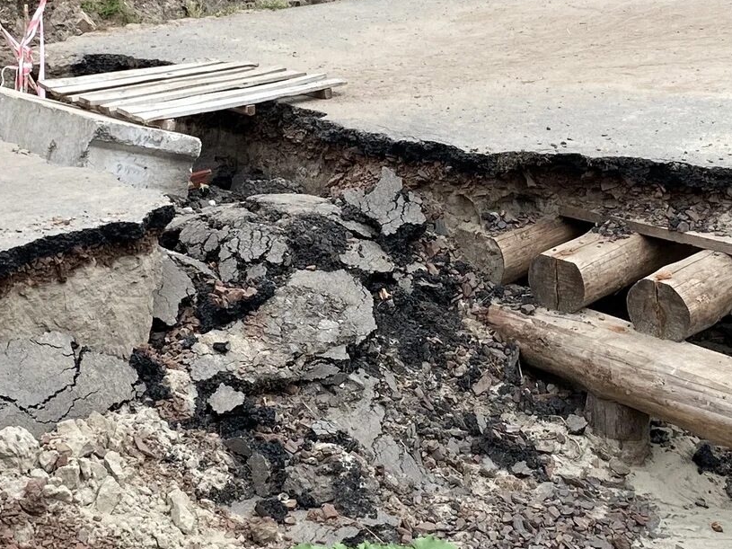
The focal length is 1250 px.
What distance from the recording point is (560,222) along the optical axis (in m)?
4.67

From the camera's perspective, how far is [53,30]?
22.6 feet

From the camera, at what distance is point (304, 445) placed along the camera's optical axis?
12.3 ft

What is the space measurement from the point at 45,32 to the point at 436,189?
3137mm

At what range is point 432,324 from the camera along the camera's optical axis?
172 inches

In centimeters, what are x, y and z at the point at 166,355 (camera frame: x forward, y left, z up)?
(385, 61, -25)

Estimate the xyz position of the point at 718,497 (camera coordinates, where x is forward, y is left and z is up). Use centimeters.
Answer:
(417, -116, -73)

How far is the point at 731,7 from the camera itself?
7125 mm

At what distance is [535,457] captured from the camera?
4.07m

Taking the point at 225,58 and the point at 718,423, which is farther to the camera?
the point at 225,58

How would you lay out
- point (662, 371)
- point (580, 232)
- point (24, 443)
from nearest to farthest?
point (24, 443) < point (662, 371) < point (580, 232)

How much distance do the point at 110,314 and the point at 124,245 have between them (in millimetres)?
209

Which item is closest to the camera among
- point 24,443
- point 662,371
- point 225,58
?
point 24,443

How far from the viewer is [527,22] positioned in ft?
22.6

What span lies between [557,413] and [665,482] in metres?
0.42

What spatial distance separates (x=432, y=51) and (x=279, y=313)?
267 cm

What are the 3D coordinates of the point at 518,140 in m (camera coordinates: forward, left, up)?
(4.68, -0.57, 0.50)

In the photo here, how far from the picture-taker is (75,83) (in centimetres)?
536

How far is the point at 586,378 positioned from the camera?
13.8 ft

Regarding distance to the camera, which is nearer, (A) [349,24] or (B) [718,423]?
(B) [718,423]

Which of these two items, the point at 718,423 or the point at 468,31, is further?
the point at 468,31

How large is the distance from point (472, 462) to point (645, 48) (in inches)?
120

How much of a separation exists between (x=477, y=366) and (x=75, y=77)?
7.92ft
